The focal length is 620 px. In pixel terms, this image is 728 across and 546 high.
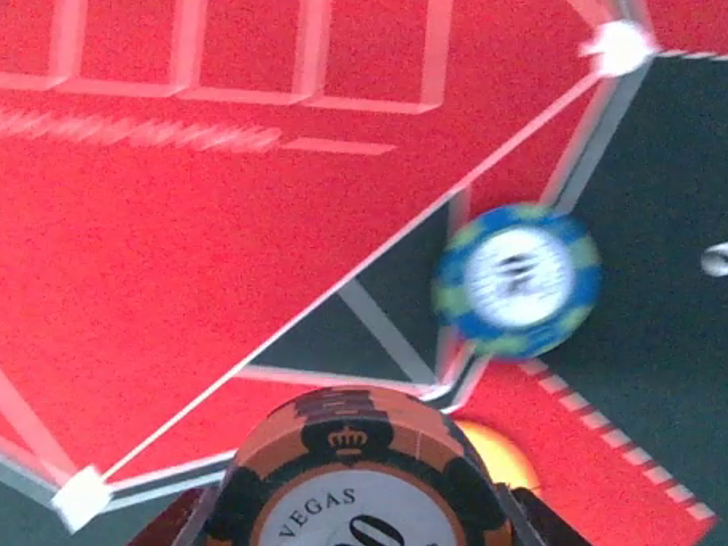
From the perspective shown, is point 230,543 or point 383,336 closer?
point 230,543

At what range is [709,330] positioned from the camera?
175mm

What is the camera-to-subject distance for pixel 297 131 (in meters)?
0.182

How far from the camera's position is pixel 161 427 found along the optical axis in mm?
179

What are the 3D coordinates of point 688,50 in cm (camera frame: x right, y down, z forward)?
(9.2, -6.3, 17.9)

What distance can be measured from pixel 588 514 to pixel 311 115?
5.46 inches

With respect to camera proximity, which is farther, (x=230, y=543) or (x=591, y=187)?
(x=591, y=187)

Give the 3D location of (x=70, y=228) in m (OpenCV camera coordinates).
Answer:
(-0.088, -0.013, 0.183)

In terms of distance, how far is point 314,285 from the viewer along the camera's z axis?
180 mm

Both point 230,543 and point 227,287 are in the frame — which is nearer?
point 230,543

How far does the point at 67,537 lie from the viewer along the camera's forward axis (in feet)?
0.585

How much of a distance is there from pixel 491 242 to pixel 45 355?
13.5 centimetres

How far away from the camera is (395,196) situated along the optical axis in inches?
7.09

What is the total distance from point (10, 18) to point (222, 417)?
13.7cm

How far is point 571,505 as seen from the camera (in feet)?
0.569

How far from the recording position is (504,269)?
6.76 inches

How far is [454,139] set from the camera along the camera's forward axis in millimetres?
180

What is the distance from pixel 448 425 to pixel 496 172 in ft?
0.355

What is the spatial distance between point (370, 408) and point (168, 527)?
0.098 ft

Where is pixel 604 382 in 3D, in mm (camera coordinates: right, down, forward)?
(68, 31, 175)

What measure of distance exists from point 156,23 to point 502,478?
166 millimetres
